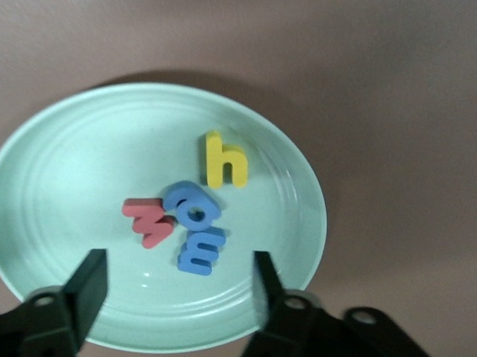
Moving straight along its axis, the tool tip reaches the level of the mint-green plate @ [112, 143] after 5 cm.
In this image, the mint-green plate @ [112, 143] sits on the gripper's left.
